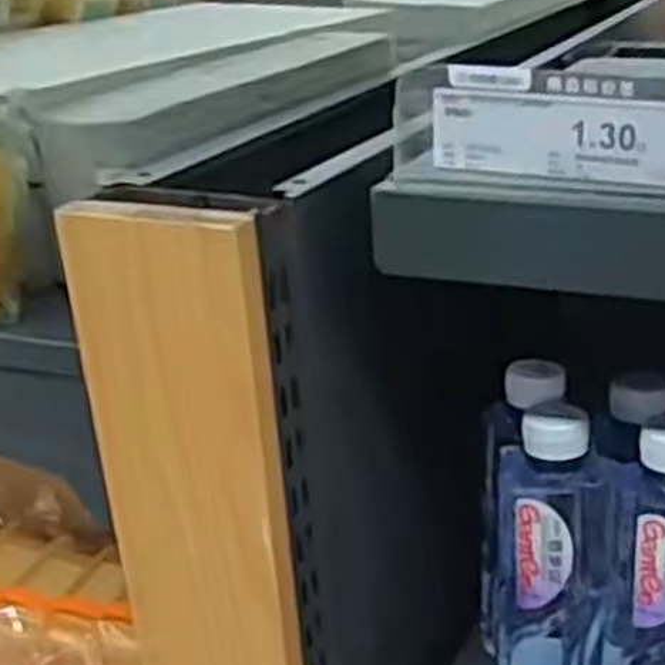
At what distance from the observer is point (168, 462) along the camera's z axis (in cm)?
47.6

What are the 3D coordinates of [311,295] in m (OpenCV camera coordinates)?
(-0.008, -0.015, 0.479)

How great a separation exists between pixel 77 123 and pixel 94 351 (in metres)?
0.133

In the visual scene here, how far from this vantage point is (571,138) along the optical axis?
1.363 feet

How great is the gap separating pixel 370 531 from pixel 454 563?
109mm

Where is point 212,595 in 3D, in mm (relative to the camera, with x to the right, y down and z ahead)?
(-54, 120, 494)

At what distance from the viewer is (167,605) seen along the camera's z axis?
50.9 cm

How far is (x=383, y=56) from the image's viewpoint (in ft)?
2.469

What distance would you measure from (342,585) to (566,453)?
133 millimetres

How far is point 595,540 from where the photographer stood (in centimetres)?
51.5

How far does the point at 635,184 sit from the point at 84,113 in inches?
11.20

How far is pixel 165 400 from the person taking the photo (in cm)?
46.6

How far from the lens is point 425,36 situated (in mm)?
915

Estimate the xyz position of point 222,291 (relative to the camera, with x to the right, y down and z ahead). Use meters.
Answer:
(-0.041, -0.015, 0.433)

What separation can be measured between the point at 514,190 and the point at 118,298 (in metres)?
0.164

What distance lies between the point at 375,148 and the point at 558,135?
10.2cm

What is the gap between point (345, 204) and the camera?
1.588 ft

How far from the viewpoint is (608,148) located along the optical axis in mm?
410

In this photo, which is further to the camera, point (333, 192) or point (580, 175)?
point (333, 192)
